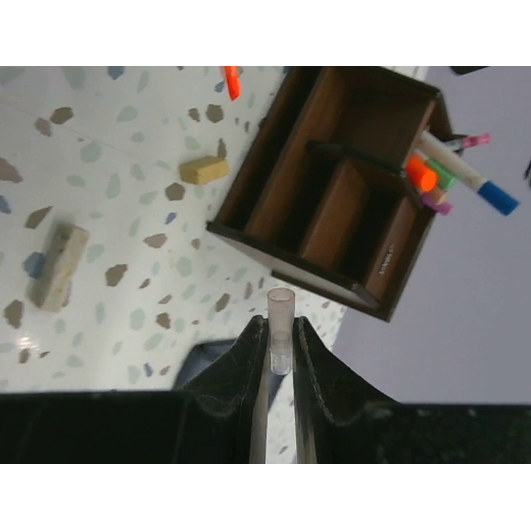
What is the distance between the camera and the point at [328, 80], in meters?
0.35
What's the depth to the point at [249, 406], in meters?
0.07
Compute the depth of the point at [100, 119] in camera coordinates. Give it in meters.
0.26
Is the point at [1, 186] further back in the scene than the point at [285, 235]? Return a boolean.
false
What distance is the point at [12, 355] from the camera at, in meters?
0.26
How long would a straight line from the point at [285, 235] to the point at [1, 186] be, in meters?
0.21
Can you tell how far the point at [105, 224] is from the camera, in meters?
0.28
